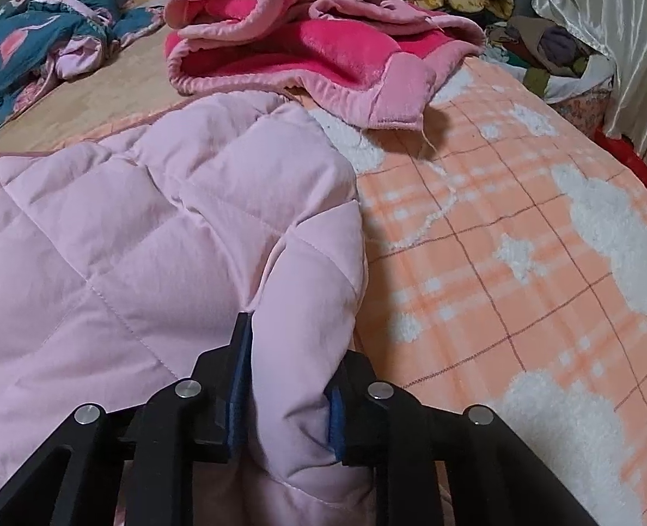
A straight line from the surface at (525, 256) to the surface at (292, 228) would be 6 inches long.
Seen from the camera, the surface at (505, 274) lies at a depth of 7 inches.
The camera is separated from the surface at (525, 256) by 7 inches.
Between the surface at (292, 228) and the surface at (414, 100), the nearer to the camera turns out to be the surface at (292, 228).
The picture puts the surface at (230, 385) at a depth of 3 inches.
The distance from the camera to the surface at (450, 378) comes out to 6 inches.
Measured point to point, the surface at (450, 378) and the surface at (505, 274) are 3 inches apart.
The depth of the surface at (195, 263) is 5 inches.
